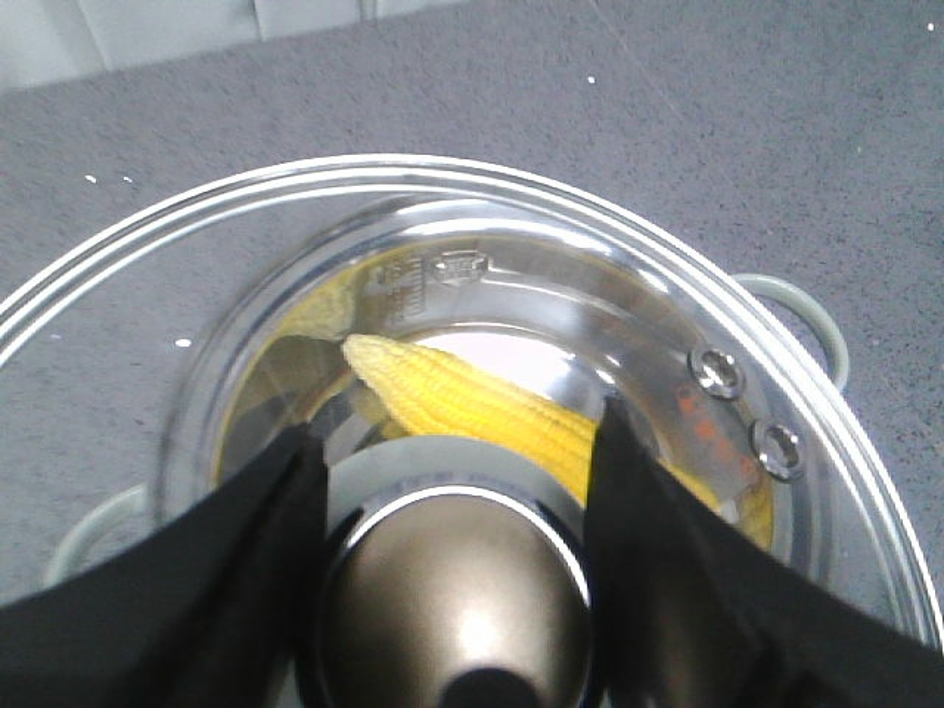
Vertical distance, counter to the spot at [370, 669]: 27 centimetres
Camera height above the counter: 37 centimetres
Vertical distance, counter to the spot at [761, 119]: 0 centimetres
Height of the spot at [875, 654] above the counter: 30 centimetres
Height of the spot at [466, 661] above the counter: 27 centimetres
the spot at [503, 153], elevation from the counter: 0 centimetres
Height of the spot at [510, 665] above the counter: 27 centimetres
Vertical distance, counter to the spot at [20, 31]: 4 centimetres
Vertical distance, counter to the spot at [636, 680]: 27 centimetres
